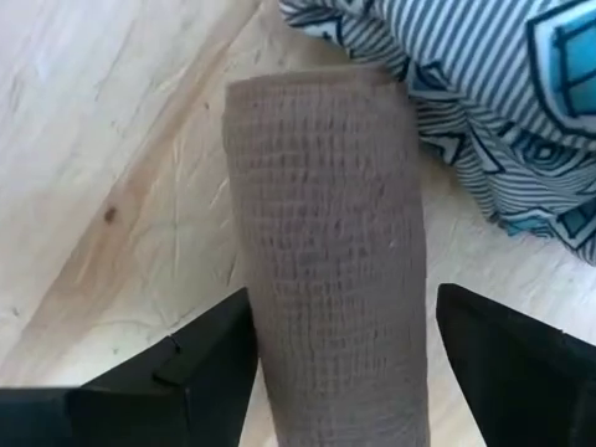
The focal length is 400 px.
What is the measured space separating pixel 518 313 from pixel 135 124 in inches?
3.92

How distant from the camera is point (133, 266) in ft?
0.372

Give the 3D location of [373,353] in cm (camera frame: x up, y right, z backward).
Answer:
(-2.8, 1.6, -8.7)

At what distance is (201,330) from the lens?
7.6cm

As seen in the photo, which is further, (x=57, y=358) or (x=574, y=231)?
(x=57, y=358)

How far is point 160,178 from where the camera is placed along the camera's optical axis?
0.107 meters

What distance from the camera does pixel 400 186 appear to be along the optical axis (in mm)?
83

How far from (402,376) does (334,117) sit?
0.059 meters

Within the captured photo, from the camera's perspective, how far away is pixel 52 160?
0.102 m

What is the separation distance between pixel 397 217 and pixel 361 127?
0.067ft

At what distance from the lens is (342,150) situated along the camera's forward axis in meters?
0.079

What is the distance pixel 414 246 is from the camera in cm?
8.8

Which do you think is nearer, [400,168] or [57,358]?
[400,168]

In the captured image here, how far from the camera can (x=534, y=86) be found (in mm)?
62

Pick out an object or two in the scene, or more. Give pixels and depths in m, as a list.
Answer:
- brown bar [328, 236]: 0.081 m

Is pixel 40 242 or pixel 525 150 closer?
pixel 525 150

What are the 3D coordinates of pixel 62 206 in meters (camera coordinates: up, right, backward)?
(0.004, -0.061, -0.106)

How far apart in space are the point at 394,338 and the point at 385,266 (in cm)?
1.7
